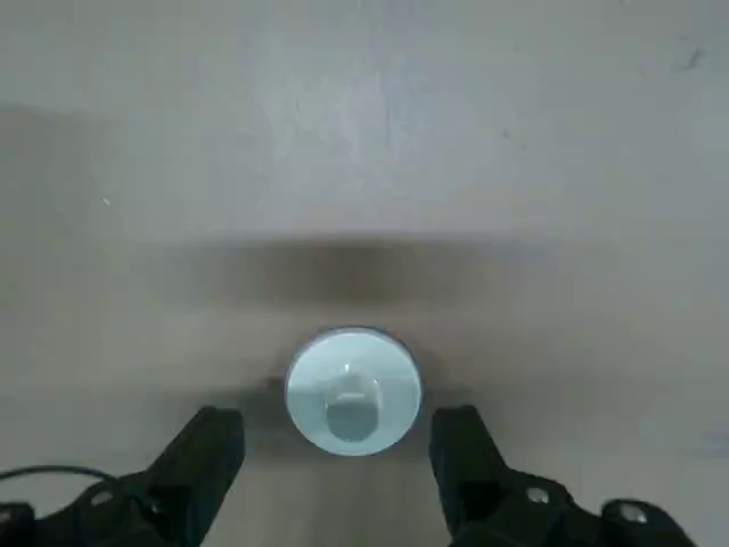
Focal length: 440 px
depth of the point at (351, 391)
Measure in millimeters.
191 millimetres.
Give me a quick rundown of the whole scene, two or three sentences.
A round, pale object with a smaller circular shape near its middle sits on a plain greyish surface. Two black gripper fingers reach in from the bottom corners, one on either side of it, and a thin dark cable shows at the lower left. Soft shadows fall across the surface.
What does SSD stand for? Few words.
Solid-state drive
Report the point-to-point distance between the spot at (129, 464) and the spot at (366, 243). Measure in millimeters.
153 millimetres.
camera to the spot at (522, 204) distance pls
Measure in millimeters.
190 millimetres.
Tell me the distance from the camera to the spot at (598, 413). Measure in millimeters.
207 millimetres.
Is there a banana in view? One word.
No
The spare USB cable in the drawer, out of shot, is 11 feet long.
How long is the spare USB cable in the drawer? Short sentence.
The spare USB cable is 11 feet long.
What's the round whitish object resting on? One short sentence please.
It's resting on a plain greyish surface.
